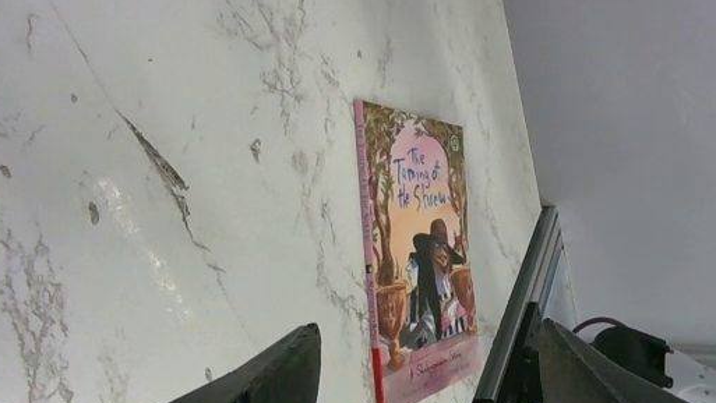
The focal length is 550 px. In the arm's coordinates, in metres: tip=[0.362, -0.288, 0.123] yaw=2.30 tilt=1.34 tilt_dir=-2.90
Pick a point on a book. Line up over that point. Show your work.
Book: pixel (413, 180)
Spot straight below the gripper: (155, 341)
Offset right in the picture ~ 0.186 m
Offset up in the picture ~ 0.113 m
Picture right, in the arm's axes = (cos(yaw), sin(yaw)) = (cos(2.30), sin(2.30)) = (-0.666, 0.746)
Picture up, in the arm's axes = (-sin(yaw), cos(yaw)) = (-0.746, -0.666)
Move = offset right * picture right + offset up * picture up = 0.186 * (-0.666, 0.746) + 0.113 * (-0.746, -0.666) = (-0.208, 0.063) m
Goal = tip + move = (0.362, -0.288) + (-0.208, 0.063) = (0.154, -0.225) m
Length of the move = sqrt((-0.208)**2 + 0.063**2) = 0.217 m
Lined up already (within 0.02 m)? 0.217 >= 0.02, so no
